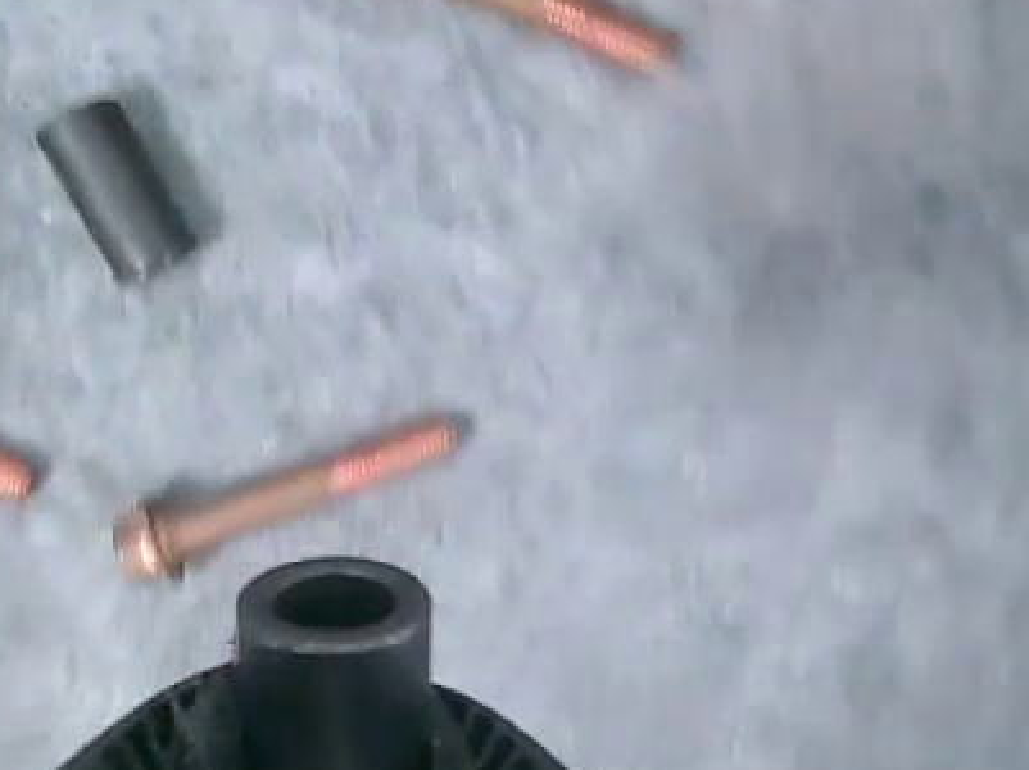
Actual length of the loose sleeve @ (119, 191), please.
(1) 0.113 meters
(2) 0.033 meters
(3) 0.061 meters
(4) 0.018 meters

2

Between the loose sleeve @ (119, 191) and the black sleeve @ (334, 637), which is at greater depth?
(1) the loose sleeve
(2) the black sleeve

1

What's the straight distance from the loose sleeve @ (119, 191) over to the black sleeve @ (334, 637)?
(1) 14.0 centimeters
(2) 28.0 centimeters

1

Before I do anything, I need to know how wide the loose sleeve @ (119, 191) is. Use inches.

0.7 inches

